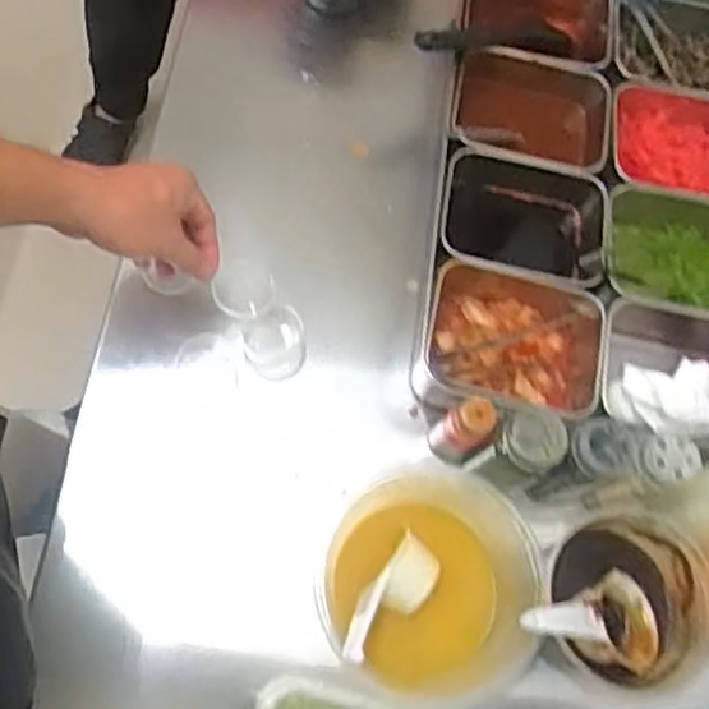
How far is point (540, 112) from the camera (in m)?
0.713
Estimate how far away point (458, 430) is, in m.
0.608
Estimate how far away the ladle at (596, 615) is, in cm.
55.5
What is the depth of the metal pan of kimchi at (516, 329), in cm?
66.9
